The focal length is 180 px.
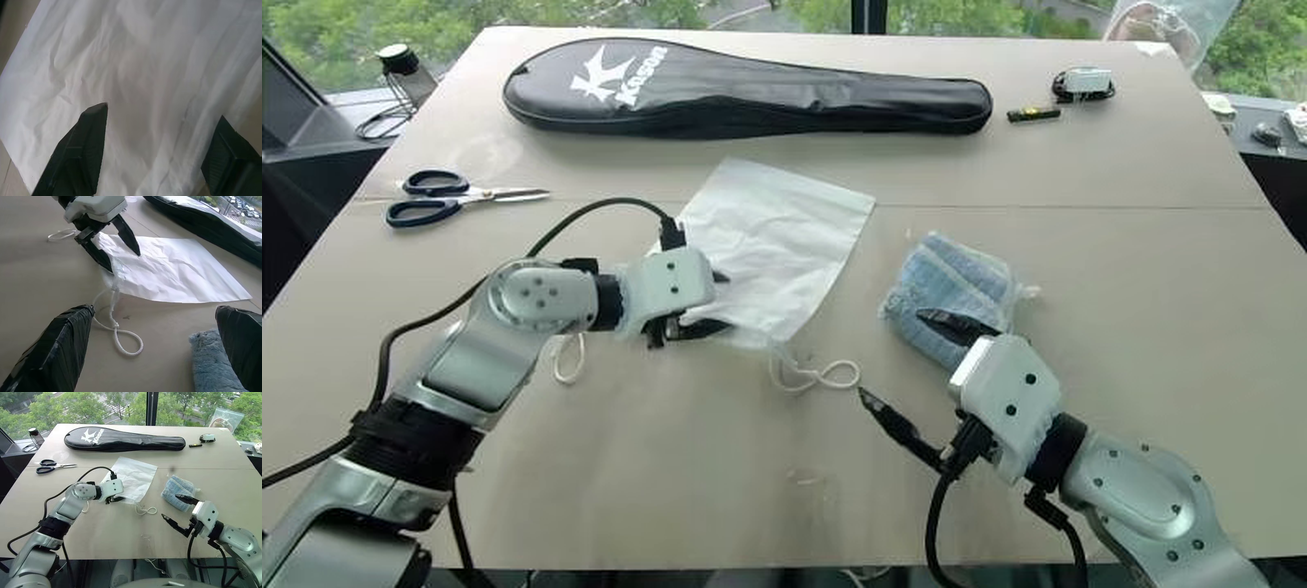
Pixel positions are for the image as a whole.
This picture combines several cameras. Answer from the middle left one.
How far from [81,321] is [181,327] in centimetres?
16.6

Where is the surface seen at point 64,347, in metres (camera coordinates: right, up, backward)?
(-0.024, -0.019, -0.065)

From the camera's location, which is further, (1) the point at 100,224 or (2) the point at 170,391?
(1) the point at 100,224

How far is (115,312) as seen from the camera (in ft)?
0.74

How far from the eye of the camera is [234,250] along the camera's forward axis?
0.41m

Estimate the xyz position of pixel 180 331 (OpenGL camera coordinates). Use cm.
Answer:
(6.0, -4.5, -22.1)

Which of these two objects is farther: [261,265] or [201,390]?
[261,265]

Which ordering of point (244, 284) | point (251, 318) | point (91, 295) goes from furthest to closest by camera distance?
point (244, 284), point (91, 295), point (251, 318)

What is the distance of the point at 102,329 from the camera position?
0.670 feet

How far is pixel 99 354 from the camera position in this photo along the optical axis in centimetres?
18.0

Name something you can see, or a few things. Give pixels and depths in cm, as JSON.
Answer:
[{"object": "drawstring bag", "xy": [174, 271], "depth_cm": 32.1}]

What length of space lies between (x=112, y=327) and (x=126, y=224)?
15.9cm

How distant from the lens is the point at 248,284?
33.2cm

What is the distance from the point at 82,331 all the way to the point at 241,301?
0.951ft

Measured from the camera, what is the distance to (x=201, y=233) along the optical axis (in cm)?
45.7

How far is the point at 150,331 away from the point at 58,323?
15.3cm

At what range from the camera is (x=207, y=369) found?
165mm

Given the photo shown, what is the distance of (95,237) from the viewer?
318mm
